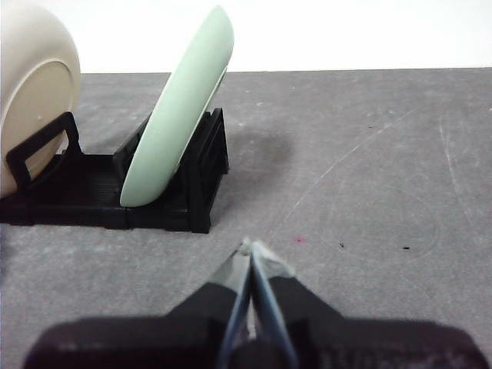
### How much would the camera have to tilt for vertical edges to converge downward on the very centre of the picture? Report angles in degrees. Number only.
56

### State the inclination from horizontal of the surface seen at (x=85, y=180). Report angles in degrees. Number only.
5

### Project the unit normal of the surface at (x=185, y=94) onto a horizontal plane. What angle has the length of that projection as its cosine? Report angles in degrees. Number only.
10

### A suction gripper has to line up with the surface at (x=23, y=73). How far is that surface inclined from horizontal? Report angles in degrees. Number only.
73

